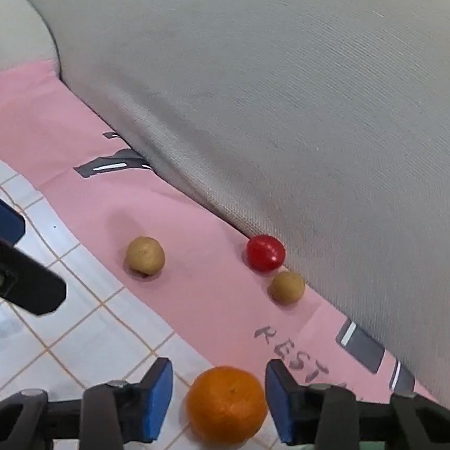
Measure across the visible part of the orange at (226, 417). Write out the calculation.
True size ≈ 4.5 cm
Edges: (226, 366), (226, 445)
Apparent size = 445 − 366 = 79 px
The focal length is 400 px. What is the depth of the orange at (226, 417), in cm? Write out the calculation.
Distance from the camera = focal length × true size ÷ apparent size = 400 × 4.5 ÷ 79 = 22.8 cm
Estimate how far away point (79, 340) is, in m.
0.237
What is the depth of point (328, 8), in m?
0.249
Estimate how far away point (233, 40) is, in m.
0.291
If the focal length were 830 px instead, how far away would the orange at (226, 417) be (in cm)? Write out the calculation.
Distance from the camera = focal length × true size ÷ apparent size = 830 × 4.5 ÷ 79 = 47.3 cm
